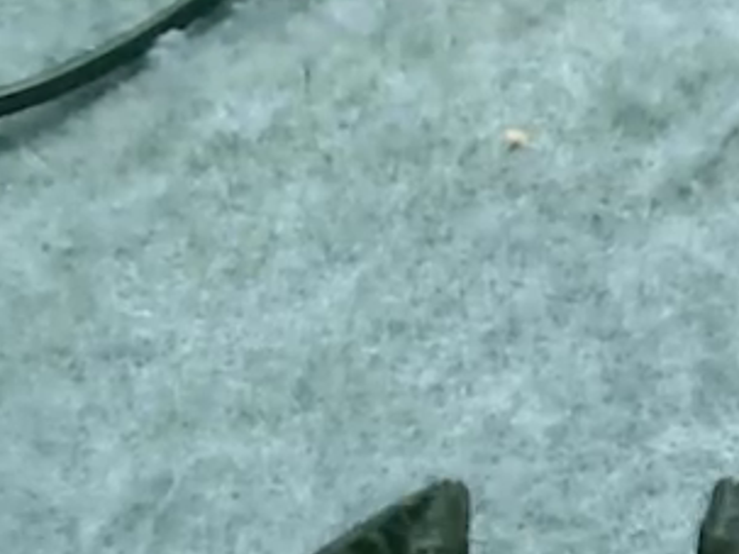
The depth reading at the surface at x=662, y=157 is 15.9 cm.
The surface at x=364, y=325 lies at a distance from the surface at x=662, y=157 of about 5.0 cm.
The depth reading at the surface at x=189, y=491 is 16.2 cm.
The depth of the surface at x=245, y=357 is 16.5 cm.
